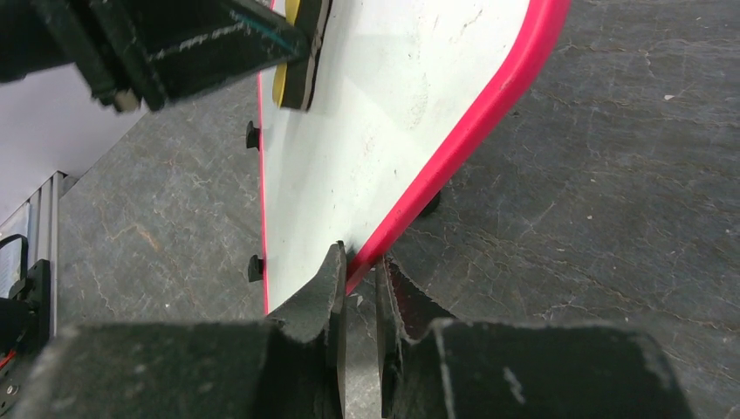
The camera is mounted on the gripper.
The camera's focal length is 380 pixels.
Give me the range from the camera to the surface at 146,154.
around 54.0 centimeters
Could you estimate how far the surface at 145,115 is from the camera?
around 59.9 centimeters
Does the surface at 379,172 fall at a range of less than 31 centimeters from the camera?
yes
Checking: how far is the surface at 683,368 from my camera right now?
around 18.4 centimeters
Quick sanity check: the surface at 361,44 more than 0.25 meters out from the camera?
no
